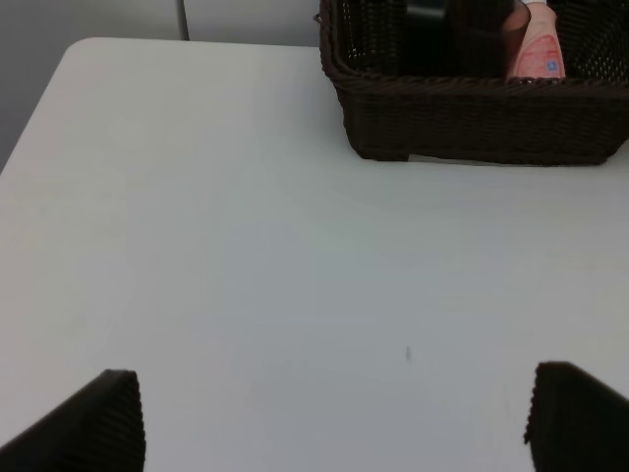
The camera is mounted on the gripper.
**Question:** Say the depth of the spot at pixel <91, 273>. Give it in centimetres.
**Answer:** around 45.3 centimetres

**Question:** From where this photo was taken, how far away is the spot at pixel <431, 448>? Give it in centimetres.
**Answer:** around 37.7 centimetres

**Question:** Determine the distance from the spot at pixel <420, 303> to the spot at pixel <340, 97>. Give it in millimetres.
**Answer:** around 181 millimetres

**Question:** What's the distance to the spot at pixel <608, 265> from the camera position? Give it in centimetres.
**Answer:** around 47.3 centimetres

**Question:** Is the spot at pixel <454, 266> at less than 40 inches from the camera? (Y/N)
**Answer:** Y

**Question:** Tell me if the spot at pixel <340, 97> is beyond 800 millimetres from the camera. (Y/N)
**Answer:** N

